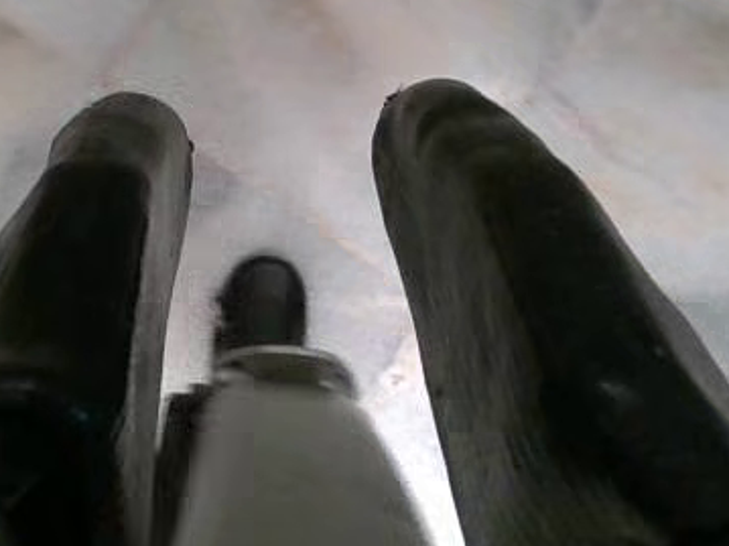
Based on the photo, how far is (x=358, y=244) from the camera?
2.147 feet

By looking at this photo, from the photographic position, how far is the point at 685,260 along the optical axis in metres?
0.687

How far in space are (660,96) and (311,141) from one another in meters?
0.275

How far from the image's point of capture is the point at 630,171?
67.1 centimetres

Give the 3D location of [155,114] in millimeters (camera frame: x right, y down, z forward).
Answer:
(-24, -18, 89)

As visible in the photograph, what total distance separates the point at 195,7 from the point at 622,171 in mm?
359

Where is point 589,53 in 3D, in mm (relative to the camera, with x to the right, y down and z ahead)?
(175, -172, 654)

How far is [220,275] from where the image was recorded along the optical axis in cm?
64.9

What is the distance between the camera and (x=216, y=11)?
0.619 m

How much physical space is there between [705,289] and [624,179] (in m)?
0.109

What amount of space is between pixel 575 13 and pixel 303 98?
0.727 ft

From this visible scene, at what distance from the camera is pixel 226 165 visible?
2.091ft

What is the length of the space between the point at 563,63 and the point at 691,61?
99mm

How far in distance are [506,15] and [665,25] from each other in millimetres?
123

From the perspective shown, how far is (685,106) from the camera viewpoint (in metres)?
0.667

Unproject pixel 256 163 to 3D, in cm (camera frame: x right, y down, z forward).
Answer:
(-8.5, -8.6, 63.9)

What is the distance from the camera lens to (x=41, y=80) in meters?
0.610

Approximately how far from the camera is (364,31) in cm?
63.3
